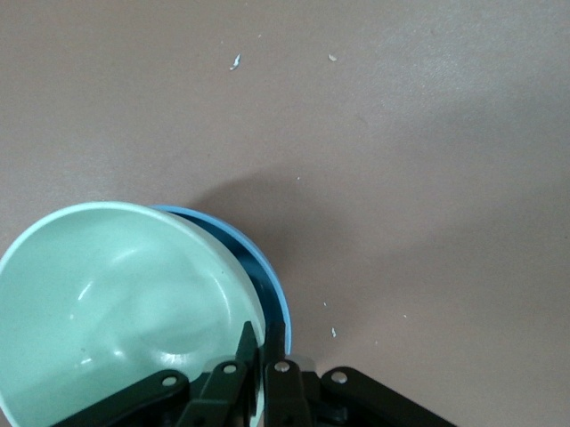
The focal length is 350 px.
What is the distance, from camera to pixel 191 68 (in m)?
0.210

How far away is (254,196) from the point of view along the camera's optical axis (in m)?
0.218

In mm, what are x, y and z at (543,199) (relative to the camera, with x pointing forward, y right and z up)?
(204, 154, 9)

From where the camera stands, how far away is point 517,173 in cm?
20.4

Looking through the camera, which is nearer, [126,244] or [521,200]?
[126,244]

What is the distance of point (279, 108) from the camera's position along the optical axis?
0.688ft

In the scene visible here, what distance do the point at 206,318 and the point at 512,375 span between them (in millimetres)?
199

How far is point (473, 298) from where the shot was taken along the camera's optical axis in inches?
8.53

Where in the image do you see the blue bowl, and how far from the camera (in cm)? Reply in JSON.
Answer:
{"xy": [272, 279], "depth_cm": 18.9}

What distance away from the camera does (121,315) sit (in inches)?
7.65

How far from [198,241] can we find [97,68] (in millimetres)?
148

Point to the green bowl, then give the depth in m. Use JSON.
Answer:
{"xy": [115, 302], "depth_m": 0.193}

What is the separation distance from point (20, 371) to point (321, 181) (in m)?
0.182

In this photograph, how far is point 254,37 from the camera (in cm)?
20.4

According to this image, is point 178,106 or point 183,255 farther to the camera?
point 178,106

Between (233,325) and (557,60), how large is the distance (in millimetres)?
234

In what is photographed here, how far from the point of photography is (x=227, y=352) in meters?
0.192

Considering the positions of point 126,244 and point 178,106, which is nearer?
point 126,244

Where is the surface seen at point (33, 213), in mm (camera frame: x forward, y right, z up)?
(232, -173, 1)
